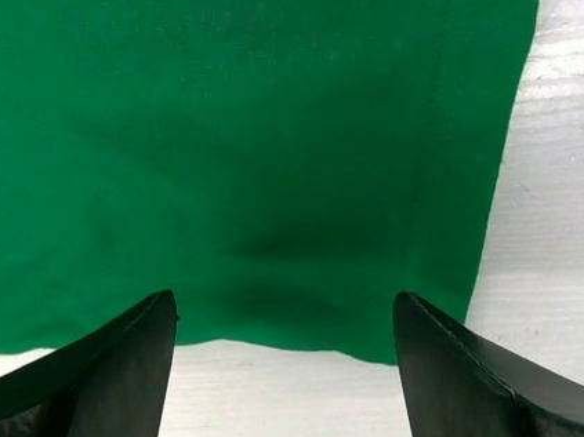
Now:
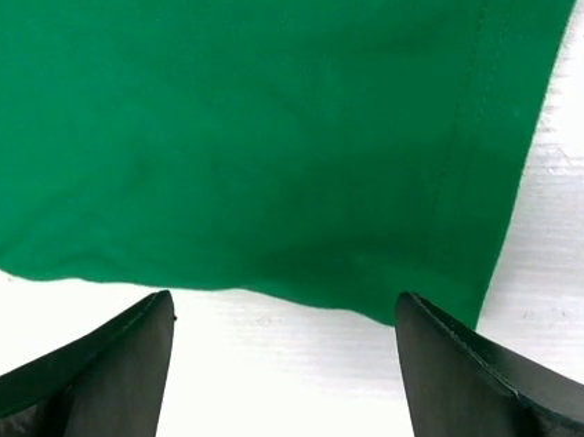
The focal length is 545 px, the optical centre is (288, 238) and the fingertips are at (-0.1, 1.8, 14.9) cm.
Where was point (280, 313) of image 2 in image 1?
[261, 358]
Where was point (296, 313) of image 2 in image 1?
[276, 357]
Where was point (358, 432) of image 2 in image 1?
out of view
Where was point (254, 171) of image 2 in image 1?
[220, 228]
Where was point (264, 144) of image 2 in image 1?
[227, 200]
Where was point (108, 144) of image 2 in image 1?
[65, 214]
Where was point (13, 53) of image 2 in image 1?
out of view
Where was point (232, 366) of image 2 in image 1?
[218, 409]
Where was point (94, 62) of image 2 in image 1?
[41, 135]
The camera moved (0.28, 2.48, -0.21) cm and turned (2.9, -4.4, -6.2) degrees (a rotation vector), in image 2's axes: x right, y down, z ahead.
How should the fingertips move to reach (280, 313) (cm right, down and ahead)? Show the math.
Same point in image 1: (261, 358)
Lens distortion: small
With the camera's turn undone = (261, 358) rotated by (-2.9, 4.4, 6.2) degrees = (288, 386)
Disparity in y = 386 - 313 = 73 px
Pixels from centre = 386 - 238 = 148 px
Depth = (focal length · move down - pixels from centre · move ahead) / disparity = (545 · 2.48 - 148 · (-0.21)) / 73 = (1351.6 - (-31.08)) / 73 = 1382.68 / 73 = 18.9 cm
Right of the camera = (x - centre x) · depth / focal length = (280 - 288) · 18.9 / 545 = -0.3 cm
Down from the camera = (y - centre y) · depth / focal length = (313 - 238) · 18.9 / 545 = 2.6 cm
Offset = (right, down, depth) - fingertips = (-0.3, 2.6, 18.9) - (-0.1, 1.8, 14.9) = (-0.2, 0.8, 4.0) cm
Is that point where the fingertips would close? no
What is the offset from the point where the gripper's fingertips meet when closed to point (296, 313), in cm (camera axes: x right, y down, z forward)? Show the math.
Same point in image 1: (276, 357)
Lens distortion: small
With the camera's turn undone = (276, 357) rotated by (-2.9, 4.4, 6.2) degrees = (303, 387)
Disparity in y = 387 - 313 = 74 px
Pixels from centre = 387 - 238 = 149 px
Depth = (focal length · move down - pixels from centre · move ahead) / disparity = (545 · 2.48 - 149 · (-0.21)) / 74 = (1351.6 - (-31.29)) / 74 = 1382.89 / 74 = 18.7 cm
Right of the camera = (x - centre x) · depth / focal length = (296 - 288) · 18.7 / 545 = 0.3 cm
Down from the camera = (y - centre y) · depth / focal length = (313 - 238) · 18.7 / 545 = 2.6 cm
Offset = (right, down, depth) - fingertips = (0.3, 2.6, 18.7) - (-0.1, 1.8, 14.9) = (0.4, 0.8, 3.8) cm
Is that point where the fingertips would close? no
